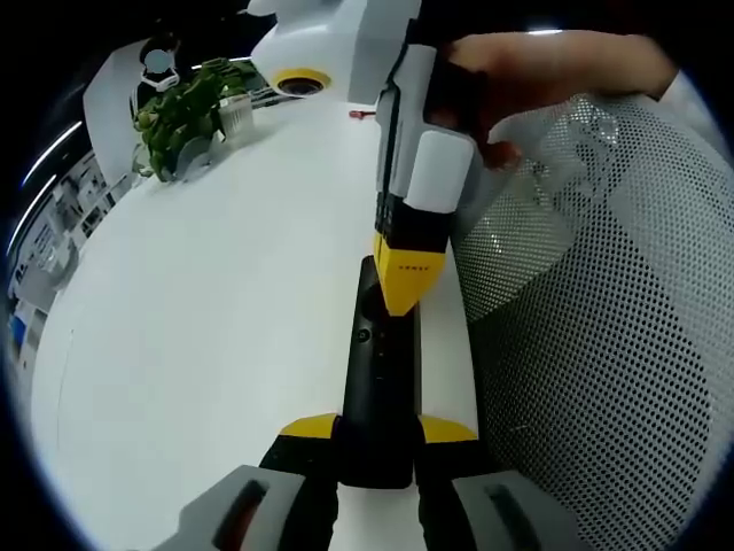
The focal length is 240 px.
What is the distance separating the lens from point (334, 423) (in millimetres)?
94

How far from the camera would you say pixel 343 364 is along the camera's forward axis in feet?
0.483

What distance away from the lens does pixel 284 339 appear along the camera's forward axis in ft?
0.517

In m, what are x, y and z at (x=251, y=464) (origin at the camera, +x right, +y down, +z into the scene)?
(-0.077, 0.104, 0.104)

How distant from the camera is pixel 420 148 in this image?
2.72 inches

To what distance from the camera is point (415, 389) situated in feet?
0.418

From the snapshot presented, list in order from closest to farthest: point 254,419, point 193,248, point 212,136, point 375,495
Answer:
point 375,495, point 254,419, point 193,248, point 212,136

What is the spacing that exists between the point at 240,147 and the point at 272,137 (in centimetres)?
8.7

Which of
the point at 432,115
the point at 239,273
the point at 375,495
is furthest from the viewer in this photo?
the point at 239,273

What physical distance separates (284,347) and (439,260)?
0.116 m

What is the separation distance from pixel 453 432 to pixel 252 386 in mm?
125

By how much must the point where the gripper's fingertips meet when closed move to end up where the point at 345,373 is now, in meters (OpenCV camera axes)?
(-0.018, -0.001, 0.019)

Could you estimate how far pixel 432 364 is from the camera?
144mm

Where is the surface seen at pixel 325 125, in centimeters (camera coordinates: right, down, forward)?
(-13.4, -40.9, 48.2)

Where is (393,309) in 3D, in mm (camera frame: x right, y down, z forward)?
(8, 9, 128)

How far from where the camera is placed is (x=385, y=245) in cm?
10.6

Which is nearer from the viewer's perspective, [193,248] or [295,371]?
[295,371]

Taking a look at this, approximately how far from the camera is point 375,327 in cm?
14.6

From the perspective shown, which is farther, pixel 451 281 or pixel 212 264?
pixel 212 264

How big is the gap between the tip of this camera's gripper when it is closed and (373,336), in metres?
0.030

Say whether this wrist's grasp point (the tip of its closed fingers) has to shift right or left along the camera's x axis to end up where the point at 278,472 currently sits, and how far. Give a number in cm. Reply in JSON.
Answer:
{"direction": "left", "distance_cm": 2.9}

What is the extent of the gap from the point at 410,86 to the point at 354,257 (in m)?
0.149

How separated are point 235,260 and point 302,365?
0.135 m

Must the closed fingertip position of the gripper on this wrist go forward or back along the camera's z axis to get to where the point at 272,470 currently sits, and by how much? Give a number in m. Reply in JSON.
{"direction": "back", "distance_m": 0.067}

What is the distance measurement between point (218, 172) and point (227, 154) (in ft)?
0.425

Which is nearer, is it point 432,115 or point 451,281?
point 432,115

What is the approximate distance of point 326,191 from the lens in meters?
0.272
